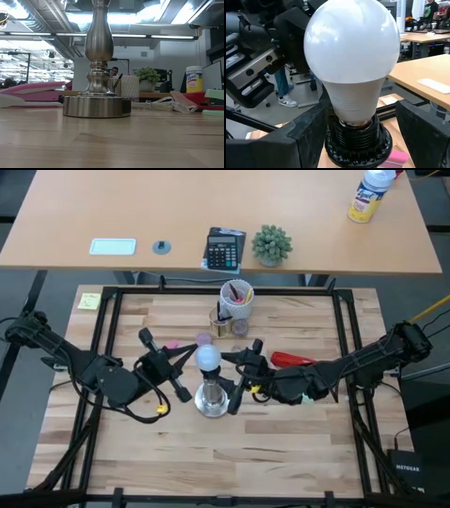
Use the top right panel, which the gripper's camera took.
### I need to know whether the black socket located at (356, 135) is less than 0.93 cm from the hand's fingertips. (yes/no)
no

